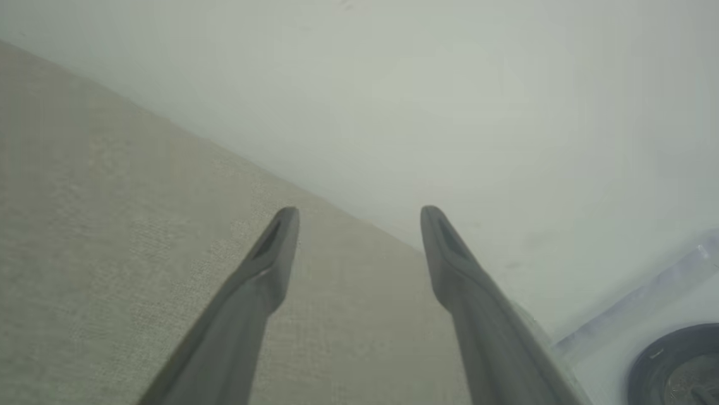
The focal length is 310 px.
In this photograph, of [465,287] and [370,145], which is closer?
[465,287]

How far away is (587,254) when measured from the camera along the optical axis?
87.0cm

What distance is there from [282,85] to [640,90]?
0.748 m

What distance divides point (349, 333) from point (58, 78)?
1.385ft

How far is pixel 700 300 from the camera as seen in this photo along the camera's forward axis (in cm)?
85.3

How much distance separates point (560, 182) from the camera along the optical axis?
0.721 m

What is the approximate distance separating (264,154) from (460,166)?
41.2cm

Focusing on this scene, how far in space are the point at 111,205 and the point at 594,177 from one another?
915 mm

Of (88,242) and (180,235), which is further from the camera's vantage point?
(180,235)

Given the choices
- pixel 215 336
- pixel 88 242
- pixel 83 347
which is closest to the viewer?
pixel 215 336

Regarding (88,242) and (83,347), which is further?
(88,242)

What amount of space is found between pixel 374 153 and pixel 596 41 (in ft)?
1.579

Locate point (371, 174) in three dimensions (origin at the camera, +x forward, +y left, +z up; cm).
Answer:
(65.2, -2.4, 5.9)

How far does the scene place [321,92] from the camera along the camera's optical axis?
1.811ft

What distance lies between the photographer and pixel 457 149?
641 millimetres

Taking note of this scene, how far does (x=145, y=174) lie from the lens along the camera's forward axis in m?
0.296

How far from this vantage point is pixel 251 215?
1.124ft

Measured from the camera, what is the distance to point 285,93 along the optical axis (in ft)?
1.794

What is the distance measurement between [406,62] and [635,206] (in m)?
0.764

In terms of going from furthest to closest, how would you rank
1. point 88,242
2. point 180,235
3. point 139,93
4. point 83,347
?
point 139,93
point 180,235
point 88,242
point 83,347

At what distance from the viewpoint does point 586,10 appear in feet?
1.703

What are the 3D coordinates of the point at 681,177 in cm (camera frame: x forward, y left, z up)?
(75.7, -86.3, 6.6)

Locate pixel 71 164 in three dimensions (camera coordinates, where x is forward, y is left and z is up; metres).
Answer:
(0.254, 0.241, 0.032)
